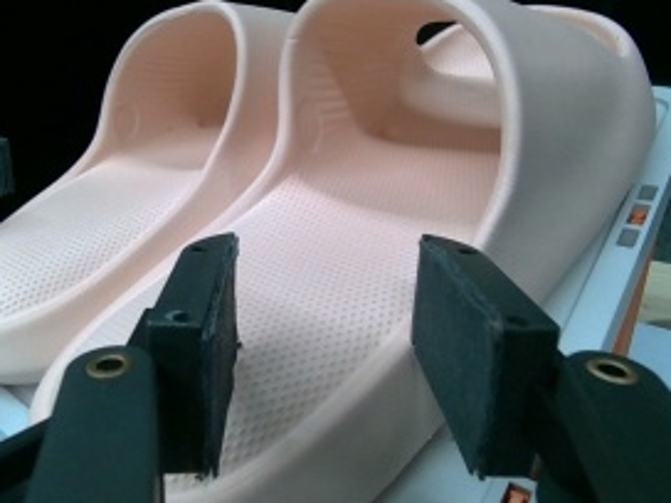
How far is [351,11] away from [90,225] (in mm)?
113

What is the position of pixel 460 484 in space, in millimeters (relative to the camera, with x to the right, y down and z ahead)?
(26, 49, 117)

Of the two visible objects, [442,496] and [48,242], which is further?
[48,242]

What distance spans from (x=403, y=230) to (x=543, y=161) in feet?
0.129

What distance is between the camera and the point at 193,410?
0.241 ft

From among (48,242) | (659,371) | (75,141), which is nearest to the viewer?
(48,242)

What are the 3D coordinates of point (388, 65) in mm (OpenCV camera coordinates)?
(21, -77, 222)

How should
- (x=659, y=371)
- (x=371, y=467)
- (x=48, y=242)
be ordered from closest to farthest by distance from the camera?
(x=371, y=467) < (x=48, y=242) < (x=659, y=371)

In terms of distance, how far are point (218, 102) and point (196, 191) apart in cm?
10.5

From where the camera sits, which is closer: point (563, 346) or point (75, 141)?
point (563, 346)

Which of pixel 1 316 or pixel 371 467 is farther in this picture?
pixel 1 316

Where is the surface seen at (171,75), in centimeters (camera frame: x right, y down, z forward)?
(-7.8, -8.4, 24.4)

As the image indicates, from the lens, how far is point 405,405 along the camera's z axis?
11.6 cm

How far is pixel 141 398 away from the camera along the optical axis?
6.2cm

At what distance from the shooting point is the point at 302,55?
17.6cm

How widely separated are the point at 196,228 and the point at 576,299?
0.385 ft

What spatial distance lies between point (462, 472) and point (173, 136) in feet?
0.678

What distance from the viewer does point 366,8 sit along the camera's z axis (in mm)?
166

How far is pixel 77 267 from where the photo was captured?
161 mm

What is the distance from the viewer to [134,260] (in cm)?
16.5

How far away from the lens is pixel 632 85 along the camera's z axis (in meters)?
0.183

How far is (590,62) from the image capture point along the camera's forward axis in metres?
0.166
